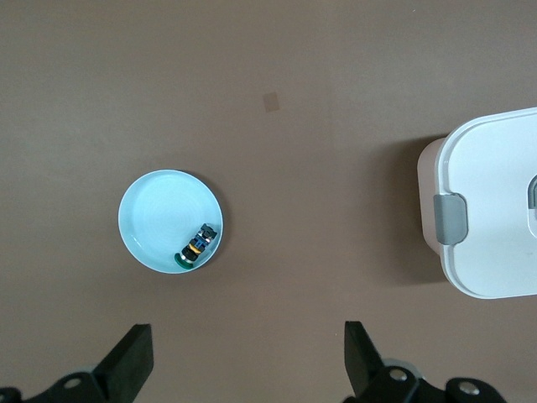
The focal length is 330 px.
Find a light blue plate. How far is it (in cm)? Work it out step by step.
Position in the image: (164, 207)
Edge pixels: (118, 221), (222, 221)
Span in the image = 222 - 118 = 104 px
True span ≈ 18.6 cm
Depth = focal length * true span / span in the image = 330 * 18.6 / 104 = 59.0 cm
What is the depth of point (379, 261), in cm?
57.6
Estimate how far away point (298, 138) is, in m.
0.549
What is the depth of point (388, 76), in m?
0.526
